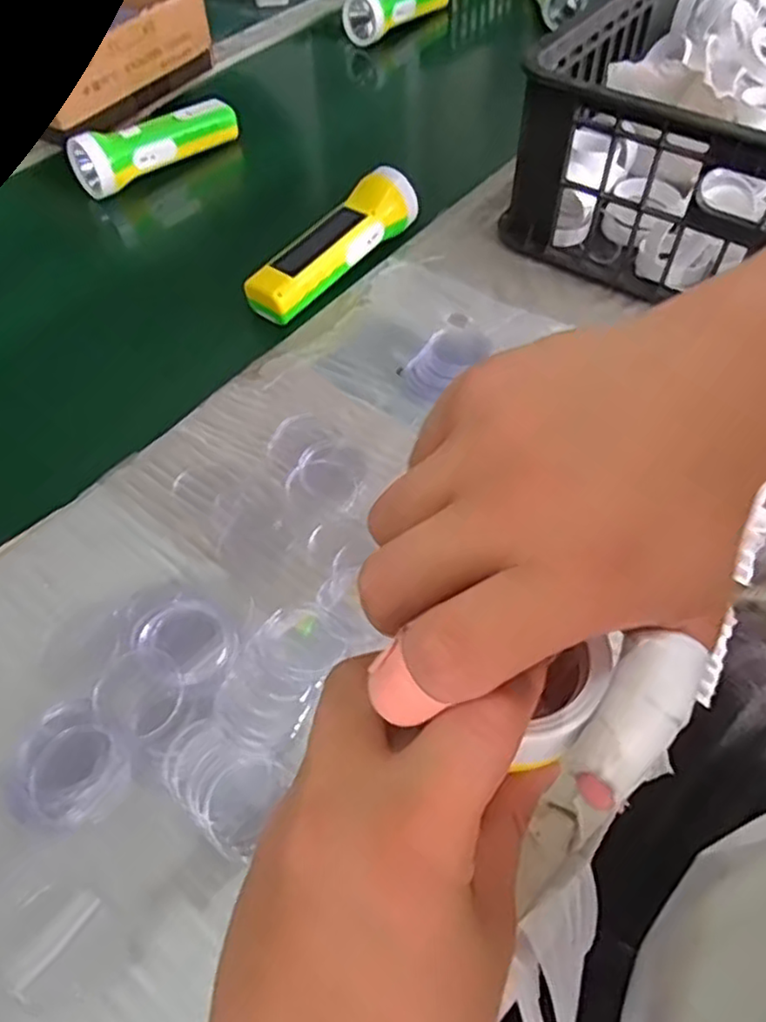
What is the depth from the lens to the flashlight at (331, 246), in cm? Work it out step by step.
Opposite edges: (257, 315), (409, 181)
Physical size across the view ≈ 16.2 cm
Size in the image = √((409 - 257)² + (315 - 181)²) = 203 px
Focal length ≈ 680 px
Depth = focal length × physical size / size in the image = 680 × 16.2 / 203 = 54.3 cm
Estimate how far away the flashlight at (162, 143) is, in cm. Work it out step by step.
Opposite edges: (74, 175), (230, 105)
Physical size across the view ≈ 16.3 cm
Size in the image = √((230 - 74)² + (175 - 105)²) = 171 px
Depth = focal length × physical size / size in the image = 680 × 16.3 / 171 = 64.8 cm
